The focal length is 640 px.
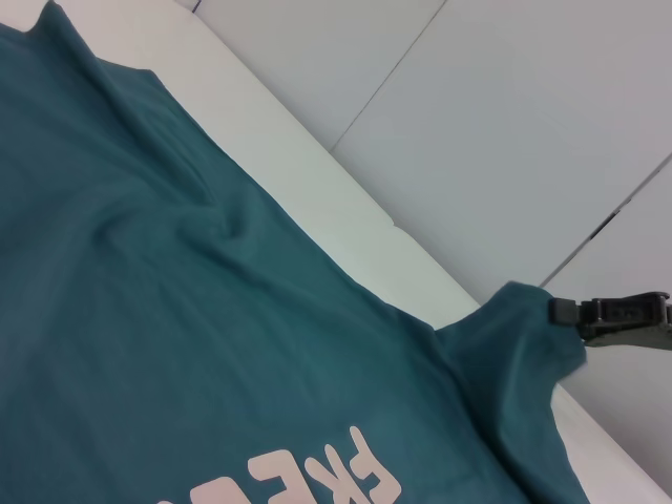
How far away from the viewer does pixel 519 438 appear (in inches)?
19.12

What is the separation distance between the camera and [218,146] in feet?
2.10

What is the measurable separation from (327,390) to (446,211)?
56.4 centimetres

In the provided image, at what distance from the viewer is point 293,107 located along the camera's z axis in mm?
1054

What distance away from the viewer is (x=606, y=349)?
824 mm

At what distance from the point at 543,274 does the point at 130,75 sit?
570 millimetres

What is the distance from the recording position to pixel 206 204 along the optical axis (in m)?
0.50

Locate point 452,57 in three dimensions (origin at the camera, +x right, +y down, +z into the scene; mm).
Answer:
(176, -286, 922)

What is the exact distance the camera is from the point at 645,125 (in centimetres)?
80.3

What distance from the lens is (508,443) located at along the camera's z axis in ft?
1.57

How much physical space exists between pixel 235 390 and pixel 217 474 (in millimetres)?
63

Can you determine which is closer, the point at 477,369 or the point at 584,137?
the point at 477,369

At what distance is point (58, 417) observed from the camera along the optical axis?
0.26 m

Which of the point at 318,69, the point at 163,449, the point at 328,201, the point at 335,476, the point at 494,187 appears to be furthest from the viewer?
the point at 318,69

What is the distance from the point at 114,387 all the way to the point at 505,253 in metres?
0.69

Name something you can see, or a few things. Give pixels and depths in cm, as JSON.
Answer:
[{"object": "pale tiled floor", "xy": [505, 114], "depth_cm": 88.5}, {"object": "cloth", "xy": [158, 314], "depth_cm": 35.4}]

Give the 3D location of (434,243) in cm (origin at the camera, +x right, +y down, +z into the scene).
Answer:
(15.4, -1.9, 93.4)

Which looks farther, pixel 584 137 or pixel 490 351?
pixel 584 137
